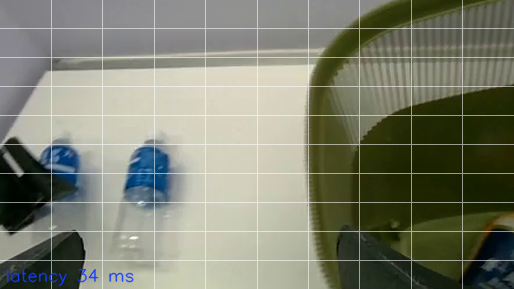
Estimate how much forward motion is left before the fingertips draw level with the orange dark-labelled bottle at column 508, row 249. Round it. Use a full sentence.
Along the tool axis, the orange dark-labelled bottle at column 508, row 249 sits beyond the tool tip by 0.13 meters.
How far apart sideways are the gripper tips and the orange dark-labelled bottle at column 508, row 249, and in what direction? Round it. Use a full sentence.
The lateral shift required before the jaws line up with the orange dark-labelled bottle at column 508, row 249 is 0.27 meters to the right.
